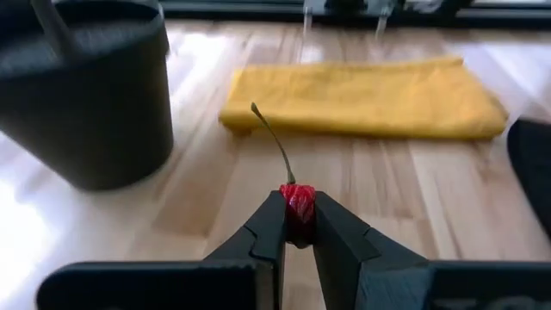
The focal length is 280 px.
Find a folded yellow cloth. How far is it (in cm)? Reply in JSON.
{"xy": [362, 97], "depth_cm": 26.0}
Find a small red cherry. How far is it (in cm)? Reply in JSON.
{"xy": [300, 200], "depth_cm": 9.9}
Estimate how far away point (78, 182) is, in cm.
18.6
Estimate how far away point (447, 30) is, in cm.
41.1
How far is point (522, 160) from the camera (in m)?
0.195
